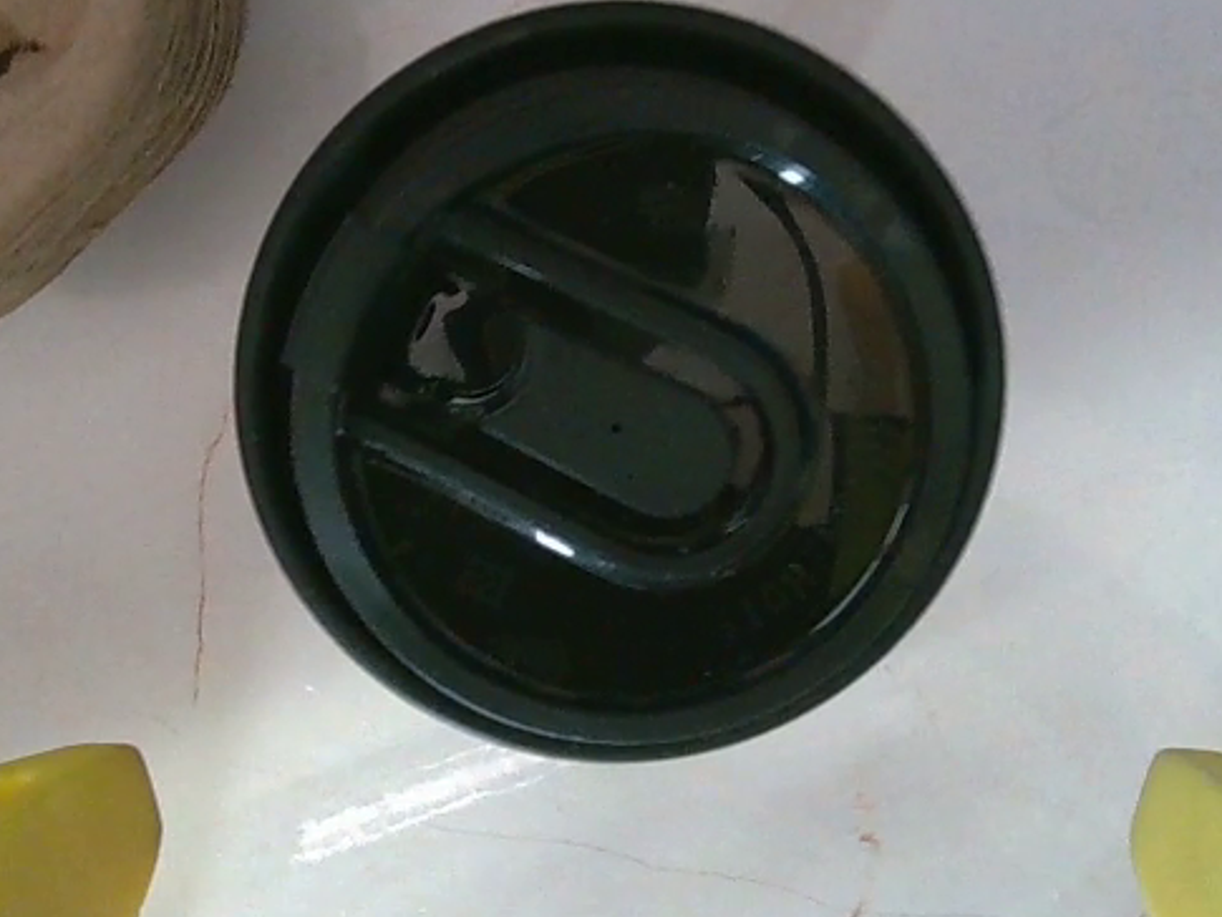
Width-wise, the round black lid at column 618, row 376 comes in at 8.4 cm.
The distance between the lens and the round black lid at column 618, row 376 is 10.0 cm.
